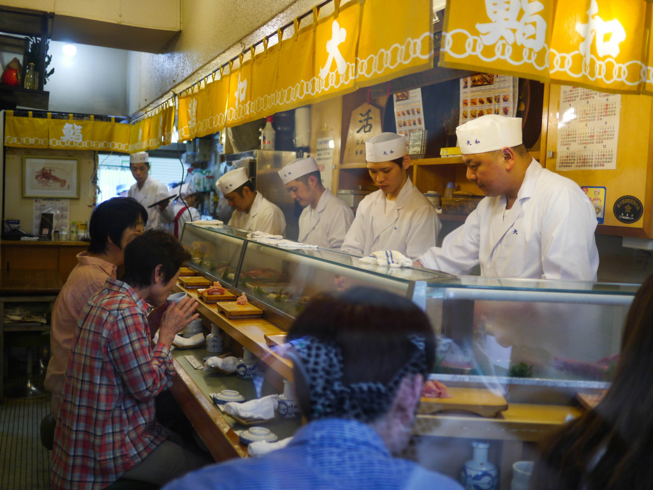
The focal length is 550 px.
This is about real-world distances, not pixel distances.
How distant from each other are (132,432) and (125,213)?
130 cm

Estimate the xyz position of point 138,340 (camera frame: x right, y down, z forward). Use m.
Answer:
(-0.70, 0.35, 2.04)

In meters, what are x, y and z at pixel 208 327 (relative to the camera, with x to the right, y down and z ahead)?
(-0.75, 0.53, 3.50)

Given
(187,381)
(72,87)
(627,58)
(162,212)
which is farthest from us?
(72,87)

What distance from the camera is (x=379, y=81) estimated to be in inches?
89.6

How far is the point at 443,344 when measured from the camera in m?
1.49

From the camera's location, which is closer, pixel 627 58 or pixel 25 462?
pixel 627 58

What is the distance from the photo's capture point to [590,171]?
2.77 meters

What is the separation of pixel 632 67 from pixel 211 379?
7.29 ft

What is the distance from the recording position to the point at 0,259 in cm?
682

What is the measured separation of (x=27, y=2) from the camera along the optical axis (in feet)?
21.7

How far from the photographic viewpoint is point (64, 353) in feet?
8.96

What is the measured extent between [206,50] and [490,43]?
5140mm

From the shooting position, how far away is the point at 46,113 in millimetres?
7875

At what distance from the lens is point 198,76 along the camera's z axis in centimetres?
664

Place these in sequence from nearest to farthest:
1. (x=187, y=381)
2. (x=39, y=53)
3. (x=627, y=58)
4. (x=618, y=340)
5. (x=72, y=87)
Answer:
1. (x=618, y=340)
2. (x=627, y=58)
3. (x=187, y=381)
4. (x=39, y=53)
5. (x=72, y=87)

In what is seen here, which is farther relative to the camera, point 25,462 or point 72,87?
point 72,87

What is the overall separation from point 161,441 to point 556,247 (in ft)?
6.05

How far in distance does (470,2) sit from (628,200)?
135 cm

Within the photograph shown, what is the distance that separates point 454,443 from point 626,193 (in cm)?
177

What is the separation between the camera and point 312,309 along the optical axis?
868 mm

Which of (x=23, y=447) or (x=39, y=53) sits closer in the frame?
(x=23, y=447)

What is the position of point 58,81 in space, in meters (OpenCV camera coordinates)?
(-5.05, -3.07, 10.37)
